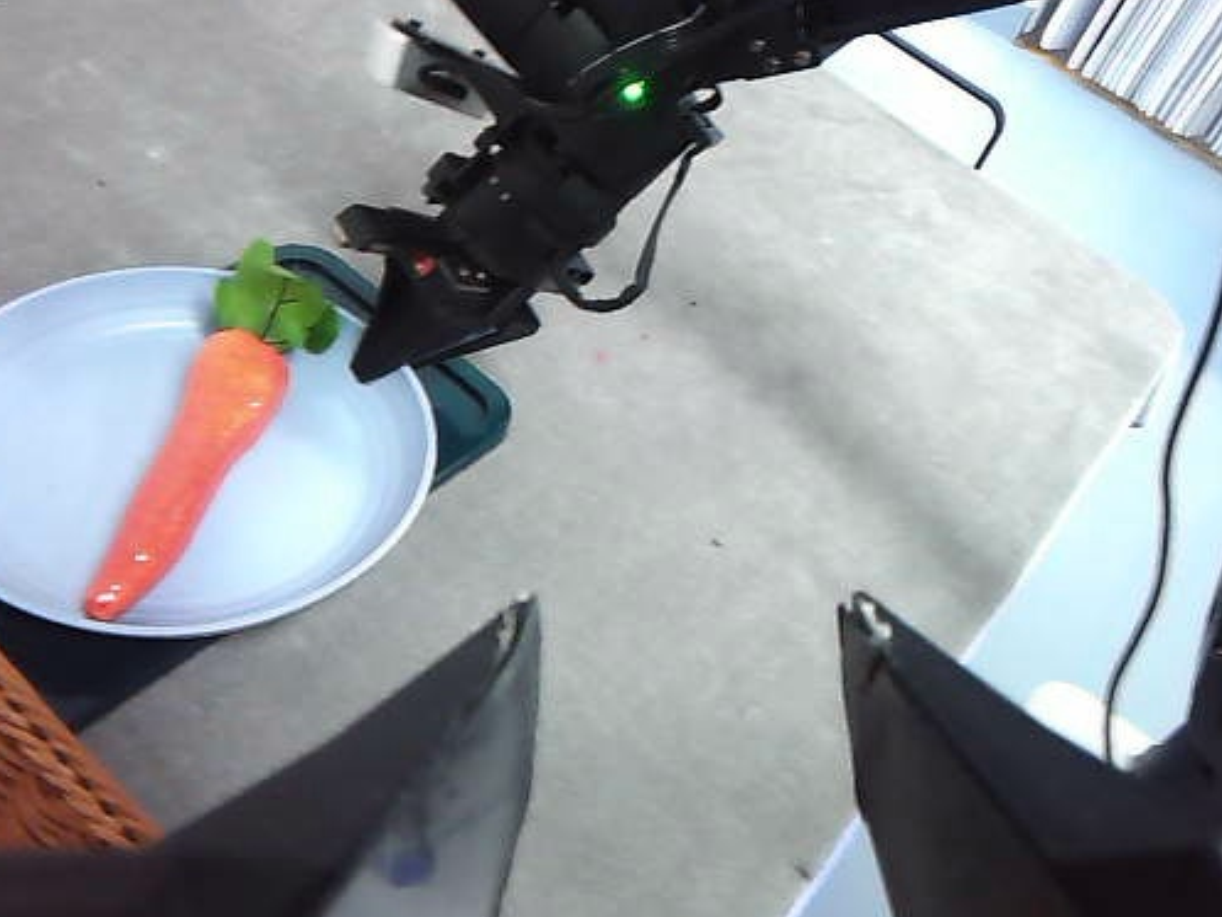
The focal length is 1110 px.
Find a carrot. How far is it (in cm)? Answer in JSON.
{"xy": [269, 308], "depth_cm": 51.2}
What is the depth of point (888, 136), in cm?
95.3
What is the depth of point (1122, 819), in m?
0.081
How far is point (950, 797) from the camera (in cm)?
9.5
